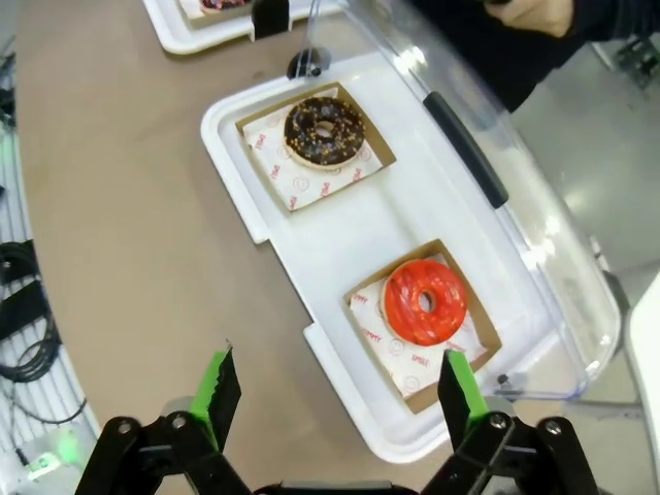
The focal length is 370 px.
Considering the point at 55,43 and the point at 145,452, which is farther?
the point at 55,43

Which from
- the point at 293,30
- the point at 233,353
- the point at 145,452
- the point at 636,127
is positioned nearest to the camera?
the point at 145,452

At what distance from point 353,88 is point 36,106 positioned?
470mm

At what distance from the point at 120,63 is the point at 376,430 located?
0.583m

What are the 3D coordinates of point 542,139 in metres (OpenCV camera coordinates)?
(1.114, -0.612, 1.671)

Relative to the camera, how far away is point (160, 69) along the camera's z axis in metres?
0.435

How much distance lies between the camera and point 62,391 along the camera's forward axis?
0.442 metres

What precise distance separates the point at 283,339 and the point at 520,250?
0.814 feet

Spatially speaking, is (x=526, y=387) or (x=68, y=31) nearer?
(x=526, y=387)

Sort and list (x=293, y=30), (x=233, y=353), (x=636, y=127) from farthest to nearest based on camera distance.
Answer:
(x=636, y=127) → (x=293, y=30) → (x=233, y=353)

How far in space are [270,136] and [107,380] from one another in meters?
0.336

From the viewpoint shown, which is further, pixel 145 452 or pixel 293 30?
pixel 293 30

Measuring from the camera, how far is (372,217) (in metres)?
0.425

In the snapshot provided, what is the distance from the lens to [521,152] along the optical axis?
0.909 feet

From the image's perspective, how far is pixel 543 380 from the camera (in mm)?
402

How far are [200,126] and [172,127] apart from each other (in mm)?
36

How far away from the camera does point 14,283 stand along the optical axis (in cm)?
45.5

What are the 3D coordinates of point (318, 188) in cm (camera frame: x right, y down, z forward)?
(-1.4, -7.8, 42.1)

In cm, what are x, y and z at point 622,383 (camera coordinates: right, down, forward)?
(142.7, 61.9, 134.5)

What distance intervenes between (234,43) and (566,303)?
51.4cm

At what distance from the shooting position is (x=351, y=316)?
0.391 m

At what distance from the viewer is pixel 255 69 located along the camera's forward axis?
1.495 feet

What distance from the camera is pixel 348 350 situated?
38.0 cm
